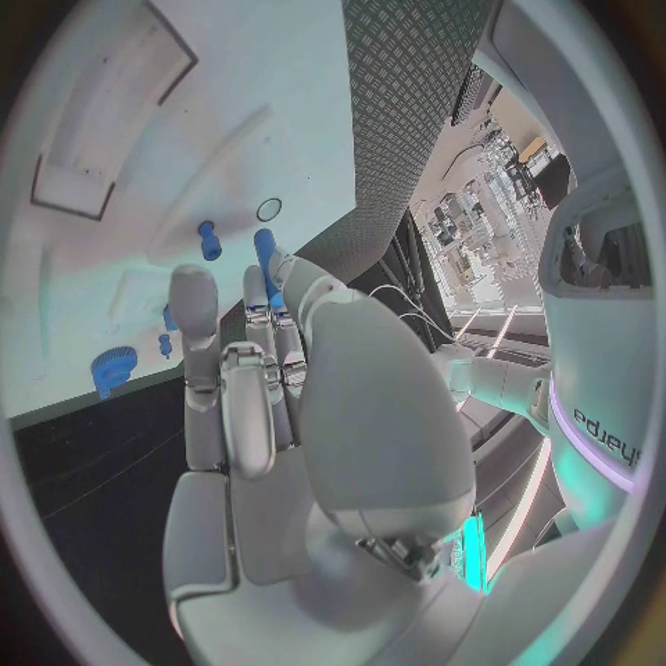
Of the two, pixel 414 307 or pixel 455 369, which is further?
pixel 414 307

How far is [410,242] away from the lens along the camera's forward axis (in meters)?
0.595

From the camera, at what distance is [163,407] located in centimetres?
61.8

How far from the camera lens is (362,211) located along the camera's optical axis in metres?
0.247

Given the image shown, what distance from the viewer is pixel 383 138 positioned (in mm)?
134

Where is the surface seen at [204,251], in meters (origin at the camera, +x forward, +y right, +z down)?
(0.104, -0.080, -0.042)

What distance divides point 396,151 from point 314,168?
10.1 centimetres

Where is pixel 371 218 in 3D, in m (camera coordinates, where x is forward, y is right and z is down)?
(0.283, 0.073, -0.150)

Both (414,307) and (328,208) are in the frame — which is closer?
(328,208)

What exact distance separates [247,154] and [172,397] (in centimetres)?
94.0

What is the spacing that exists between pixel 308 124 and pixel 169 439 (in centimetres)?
94.6

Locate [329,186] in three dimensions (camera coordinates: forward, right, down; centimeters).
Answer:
(16.0, 0.3, -11.2)

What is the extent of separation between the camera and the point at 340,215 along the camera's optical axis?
0.222 meters

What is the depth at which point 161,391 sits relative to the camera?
0.632 metres

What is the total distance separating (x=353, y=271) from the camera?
0.526 meters

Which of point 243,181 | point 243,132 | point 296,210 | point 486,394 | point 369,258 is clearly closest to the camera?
point 243,132

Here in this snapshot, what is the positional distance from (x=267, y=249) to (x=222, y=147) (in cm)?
6.5

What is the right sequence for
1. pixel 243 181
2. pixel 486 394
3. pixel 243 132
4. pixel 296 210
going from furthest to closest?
pixel 486 394
pixel 296 210
pixel 243 181
pixel 243 132

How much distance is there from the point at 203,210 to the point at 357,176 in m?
0.150

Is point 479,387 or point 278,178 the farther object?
point 479,387

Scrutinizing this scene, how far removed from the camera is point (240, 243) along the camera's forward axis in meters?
0.152

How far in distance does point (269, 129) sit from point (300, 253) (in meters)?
0.169

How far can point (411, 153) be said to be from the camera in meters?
0.165
